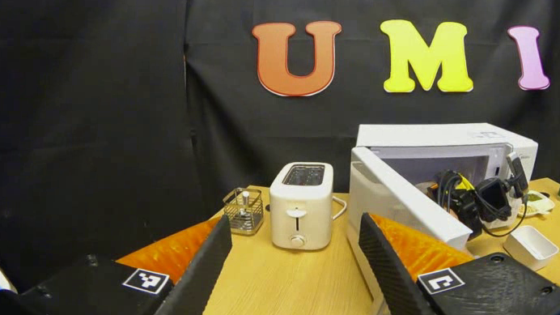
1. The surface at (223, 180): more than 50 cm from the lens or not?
Yes
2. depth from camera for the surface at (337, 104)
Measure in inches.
About 31.9 in
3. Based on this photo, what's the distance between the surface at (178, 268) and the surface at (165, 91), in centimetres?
About 78.3 cm
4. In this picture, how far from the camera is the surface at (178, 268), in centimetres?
About 9.8 cm
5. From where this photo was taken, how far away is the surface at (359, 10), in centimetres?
About 71.0 cm
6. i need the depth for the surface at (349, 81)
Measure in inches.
About 30.9 in
